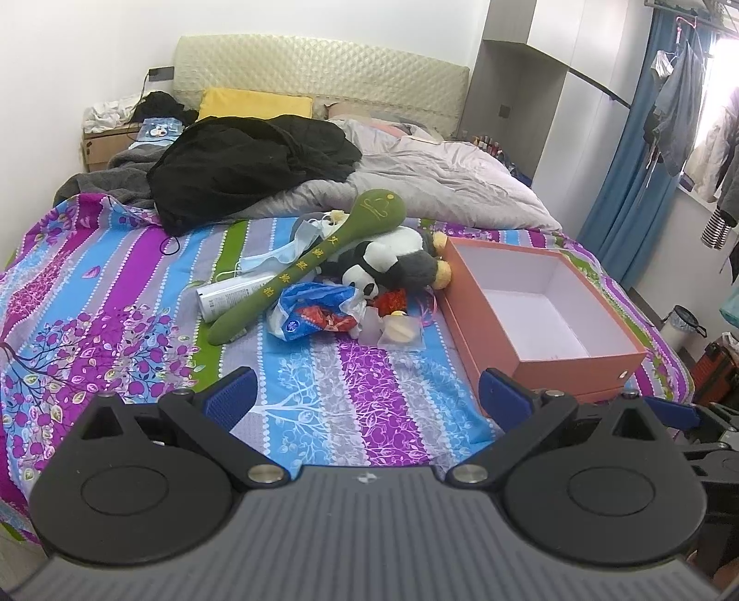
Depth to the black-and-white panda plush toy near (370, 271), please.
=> About 58.6 centimetres
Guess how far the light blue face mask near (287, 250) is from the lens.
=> About 60.3 centimetres
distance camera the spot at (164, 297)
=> About 53.8 centimetres
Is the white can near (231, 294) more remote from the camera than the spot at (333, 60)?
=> Nope
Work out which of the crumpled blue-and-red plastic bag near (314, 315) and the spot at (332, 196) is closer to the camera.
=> The crumpled blue-and-red plastic bag near (314, 315)
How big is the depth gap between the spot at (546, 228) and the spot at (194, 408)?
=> About 102.3 centimetres
